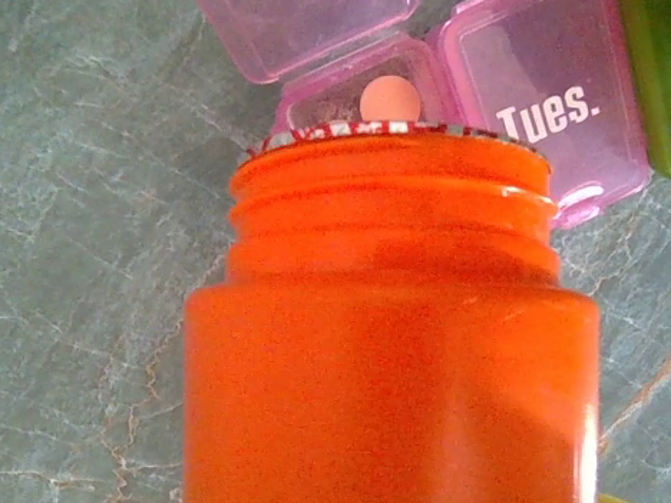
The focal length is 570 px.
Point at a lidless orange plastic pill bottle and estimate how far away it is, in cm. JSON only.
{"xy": [392, 353], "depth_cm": 5.3}
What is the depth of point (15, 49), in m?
0.10
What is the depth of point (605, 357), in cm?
13.9
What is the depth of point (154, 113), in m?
0.11
